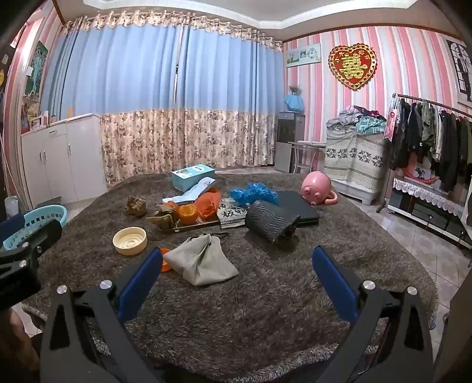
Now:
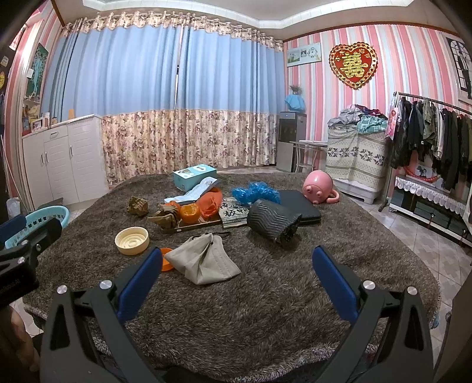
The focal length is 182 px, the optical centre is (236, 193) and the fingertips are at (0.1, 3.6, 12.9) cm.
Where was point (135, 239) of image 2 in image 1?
[133, 239]
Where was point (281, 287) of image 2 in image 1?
[279, 288]
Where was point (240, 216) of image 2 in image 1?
[238, 217]
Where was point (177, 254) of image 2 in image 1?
[175, 255]
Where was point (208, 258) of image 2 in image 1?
[206, 258]
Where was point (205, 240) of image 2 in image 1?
[203, 241]
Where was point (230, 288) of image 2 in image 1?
[228, 289]
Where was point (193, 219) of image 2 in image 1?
[191, 219]
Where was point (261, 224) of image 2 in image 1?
[259, 225]
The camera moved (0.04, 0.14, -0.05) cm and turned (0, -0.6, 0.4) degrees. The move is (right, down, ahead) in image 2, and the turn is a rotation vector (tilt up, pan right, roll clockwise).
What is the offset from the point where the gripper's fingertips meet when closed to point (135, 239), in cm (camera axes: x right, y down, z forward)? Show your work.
Same point in image 1: (133, 239)
Lens distortion: too large to triangulate
Depth by eye: about 26.5 cm
Right of the camera: about -16.8 cm
Down from the camera: about 7.7 cm
Offset = (right, down, depth) - fingertips = (-16.8, 7.7, 26.5) - (0.1, 3.6, 12.9) = (-16.9, 4.1, 13.6) cm
Between the fingers? no
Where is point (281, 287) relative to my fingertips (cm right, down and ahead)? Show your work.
Same point in image 1: (279, 288)
Lens distortion: too large to triangulate
Depth by eye: about 19.5 cm
Right of the camera: about 5.5 cm
Down from the camera: about 11.4 cm
Offset = (right, down, depth) - fingertips = (5.5, 11.4, 19.5) - (0.1, 3.6, 12.9) = (5.4, 7.8, 6.6) cm
Between the fingers? no
